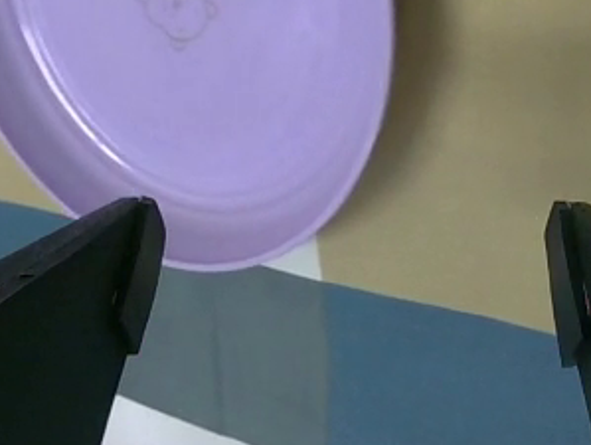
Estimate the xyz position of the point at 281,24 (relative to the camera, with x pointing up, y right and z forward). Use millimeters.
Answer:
(66, -5, 257)

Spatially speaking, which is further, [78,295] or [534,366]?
[534,366]

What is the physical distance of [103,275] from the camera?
13.5cm

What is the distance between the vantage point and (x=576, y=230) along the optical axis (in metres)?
0.135

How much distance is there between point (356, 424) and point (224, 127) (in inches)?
5.07

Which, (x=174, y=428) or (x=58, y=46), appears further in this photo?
(x=174, y=428)

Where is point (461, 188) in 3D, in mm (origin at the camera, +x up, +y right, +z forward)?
(11, 54, 247)

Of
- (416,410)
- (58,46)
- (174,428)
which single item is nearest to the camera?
(416,410)

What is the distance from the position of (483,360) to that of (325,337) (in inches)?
2.56

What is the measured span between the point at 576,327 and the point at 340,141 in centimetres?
13.4

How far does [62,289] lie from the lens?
118mm

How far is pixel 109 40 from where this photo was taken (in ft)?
1.002

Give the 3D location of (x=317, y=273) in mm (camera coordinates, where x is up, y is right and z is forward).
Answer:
(-19, 9, 297)

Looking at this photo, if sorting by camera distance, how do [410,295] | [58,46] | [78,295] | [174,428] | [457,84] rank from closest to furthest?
1. [78,295]
2. [457,84]
3. [410,295]
4. [58,46]
5. [174,428]

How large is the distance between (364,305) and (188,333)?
0.096 meters

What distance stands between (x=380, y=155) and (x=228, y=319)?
0.371 feet

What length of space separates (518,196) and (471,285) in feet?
0.128

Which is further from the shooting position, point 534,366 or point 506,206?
point 534,366

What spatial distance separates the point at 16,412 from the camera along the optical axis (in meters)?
0.107

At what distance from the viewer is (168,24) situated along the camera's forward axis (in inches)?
11.21

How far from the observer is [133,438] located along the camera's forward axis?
42.0 cm

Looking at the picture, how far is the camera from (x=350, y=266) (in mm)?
287

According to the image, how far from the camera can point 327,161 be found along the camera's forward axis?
26.3cm
